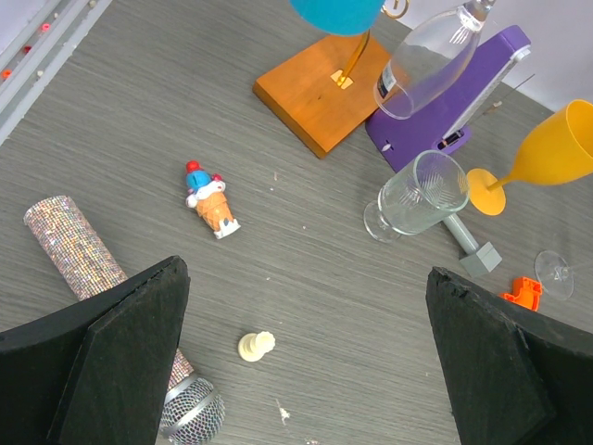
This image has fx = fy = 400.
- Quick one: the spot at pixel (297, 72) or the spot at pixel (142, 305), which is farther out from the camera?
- the spot at pixel (297, 72)
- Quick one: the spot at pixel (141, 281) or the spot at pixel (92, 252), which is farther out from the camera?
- the spot at pixel (92, 252)
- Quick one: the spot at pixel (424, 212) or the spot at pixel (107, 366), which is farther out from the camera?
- the spot at pixel (424, 212)
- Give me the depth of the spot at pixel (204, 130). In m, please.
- 0.448 metres
